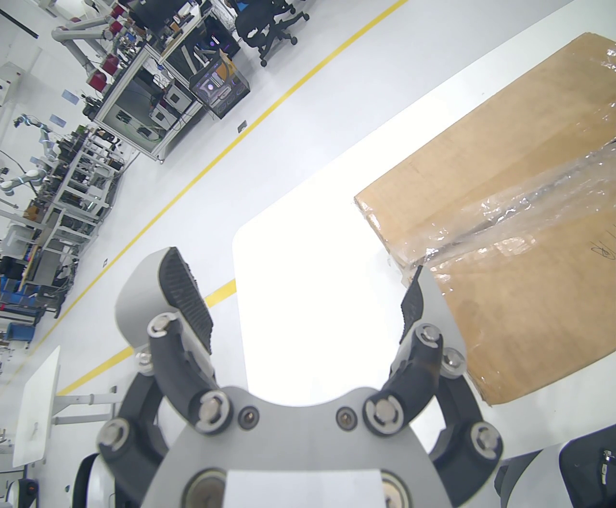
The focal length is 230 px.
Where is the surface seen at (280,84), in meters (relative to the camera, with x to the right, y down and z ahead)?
(-0.190, -1.670, 2.173)

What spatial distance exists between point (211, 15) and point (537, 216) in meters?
4.457

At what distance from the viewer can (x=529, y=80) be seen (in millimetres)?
215

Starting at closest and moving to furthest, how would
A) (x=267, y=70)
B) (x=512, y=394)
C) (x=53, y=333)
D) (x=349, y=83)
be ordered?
(x=512, y=394) → (x=349, y=83) → (x=267, y=70) → (x=53, y=333)

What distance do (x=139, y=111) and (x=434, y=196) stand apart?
386.3cm

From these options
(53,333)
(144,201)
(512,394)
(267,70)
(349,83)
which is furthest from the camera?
(53,333)

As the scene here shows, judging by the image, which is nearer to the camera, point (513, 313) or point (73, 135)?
point (513, 313)

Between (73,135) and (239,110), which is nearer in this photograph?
(239,110)

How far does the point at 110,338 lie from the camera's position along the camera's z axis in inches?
91.59

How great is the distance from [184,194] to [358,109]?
1952mm

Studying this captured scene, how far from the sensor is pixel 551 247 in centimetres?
17.0

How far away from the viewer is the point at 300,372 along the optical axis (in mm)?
426

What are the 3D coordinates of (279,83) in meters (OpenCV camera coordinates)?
(-0.197, -1.703, 2.196)

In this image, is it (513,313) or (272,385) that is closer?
(513,313)

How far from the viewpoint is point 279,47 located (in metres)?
2.501

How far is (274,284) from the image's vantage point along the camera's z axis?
535mm

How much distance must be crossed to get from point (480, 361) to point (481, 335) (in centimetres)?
2.1

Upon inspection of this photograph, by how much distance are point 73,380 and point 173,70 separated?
3823mm

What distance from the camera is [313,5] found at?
2.473 metres

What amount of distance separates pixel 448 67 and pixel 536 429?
1.702 meters

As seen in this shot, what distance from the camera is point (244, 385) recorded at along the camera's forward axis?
1215 millimetres

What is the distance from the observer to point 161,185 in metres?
2.956

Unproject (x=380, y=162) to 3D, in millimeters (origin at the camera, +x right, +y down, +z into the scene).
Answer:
(172, -200, 483)
